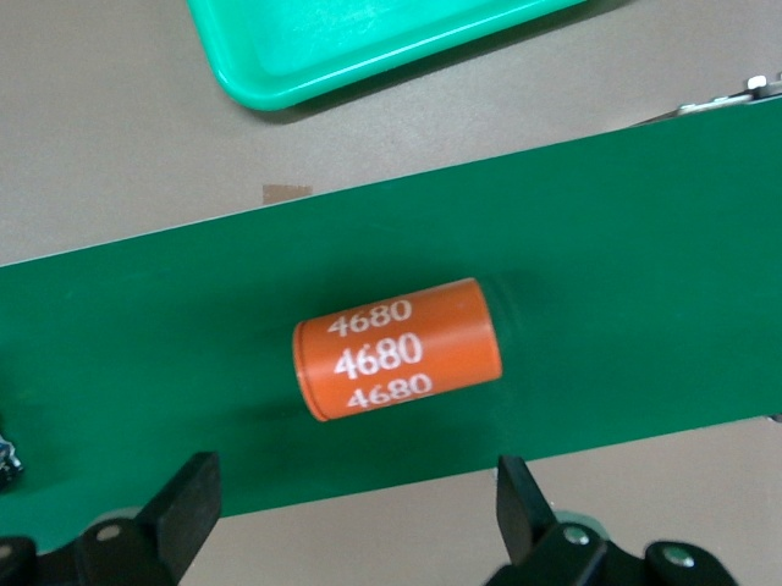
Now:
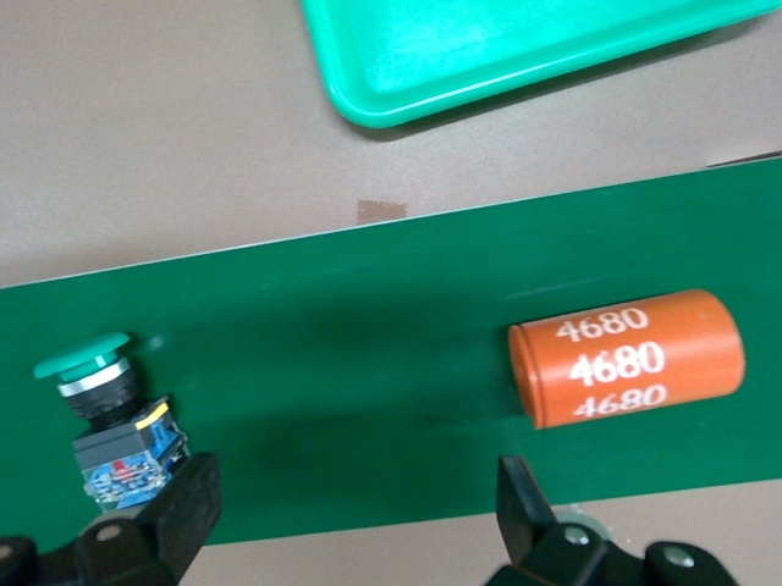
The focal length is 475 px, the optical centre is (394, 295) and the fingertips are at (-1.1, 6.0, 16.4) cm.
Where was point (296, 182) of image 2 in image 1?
[198, 169]
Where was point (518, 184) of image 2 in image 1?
[421, 161]
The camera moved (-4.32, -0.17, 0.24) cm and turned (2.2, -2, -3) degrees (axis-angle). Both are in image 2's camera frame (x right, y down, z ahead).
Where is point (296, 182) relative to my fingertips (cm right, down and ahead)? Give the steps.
In image 1: (198, 169)
Lens distortion: small
With the camera's turn undone = (198, 169) rotated by (-2.2, 2, 3) degrees = (225, 180)
Shift in x = 225 - 296 = -71 px
Pixels from centre = 225 - 394 = -169 px
Depth = (focal length × move right - pixels from centre × move ahead) / shift = (475 × (-4.32) - (-169) × 0.24) / (-71) = (-2052 - (-40.56)) / (-71) = -2011.44 / (-71) = 28.3 cm
Right of the camera = (x - centre x) × depth / focal length = (296 - 394) × 28.3 / 475 = -5.8 cm
Down from the camera = (y - centre y) × depth / focal length = (182 - 295) × 28.3 / 475 = -6.7 cm
Offset = (right, down, depth) - fingertips = (-5.8, -6.7, 28.3) - (-1.1, 6.0, 16.4) = (-4.7, -12.7, 11.9) cm
Between the fingers? no
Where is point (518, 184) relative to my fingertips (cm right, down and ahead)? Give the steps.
In image 1: (421, 161)
Lens distortion: small
With the camera's turn undone = (421, 161) rotated by (-2.2, 2, 3) degrees = (444, 182)
Shift in x = 444 - 518 = -74 px
Pixels from centre = 444 - 394 = 50 px
Depth = (focal length × move right - pixels from centre × move ahead) / shift = (475 × (-4.32) - 50 × 0.24) / (-74) = (-2052 - 12) / (-74) = -2064 / (-74) = 27.9 cm
Right of the camera = (x - centre x) × depth / focal length = (518 - 394) × 27.9 / 475 = 7.3 cm
Down from the camera = (y - centre y) × depth / focal length = (184 - 295) × 27.9 / 475 = -6.5 cm
Offset = (right, down, depth) - fingertips = (7.3, -6.5, 27.9) - (-1.1, 6.0, 16.4) = (8.4, -12.5, 11.5) cm
Between the fingers? no
